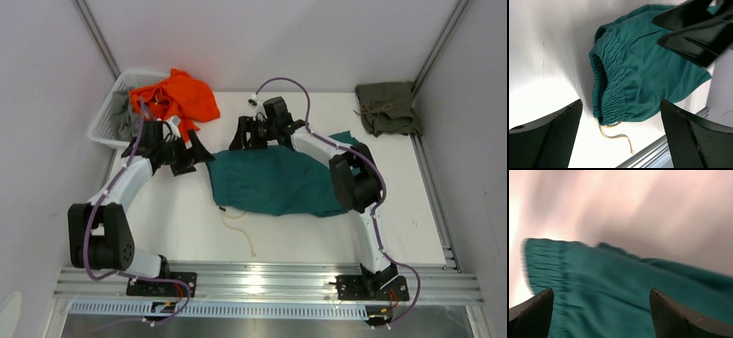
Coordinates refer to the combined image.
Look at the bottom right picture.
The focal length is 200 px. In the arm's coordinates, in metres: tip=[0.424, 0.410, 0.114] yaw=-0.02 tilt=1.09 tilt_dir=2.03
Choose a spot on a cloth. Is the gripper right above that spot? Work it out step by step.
Cloth: at (609, 313)
Spot straight below the gripper: (641, 277)
Gap right in the picture ≈ -0.034 m
Gap up in the picture ≈ -0.040 m
Picture right, in the arm's axes = (cos(yaw), sin(yaw)) = (cos(-0.02), sin(-0.02)) = (1.000, -0.020)
Picture up, in the arm's axes = (-sin(yaw), cos(yaw)) = (0.020, 1.000)
Move = gap right × picture right + gap up × picture up = -0.034 × (1.000, -0.020) + (-0.040) × (0.020, 1.000) = (-0.035, -0.039) m
Target = tip + move = (0.424, 0.410) + (-0.035, -0.039) = (0.389, 0.371) m
Distance to move = √((-0.035)² + (-0.039)²) = 0.052 m
Lined up (within 0.02 m)? 0.052 ≥ 0.02, so no
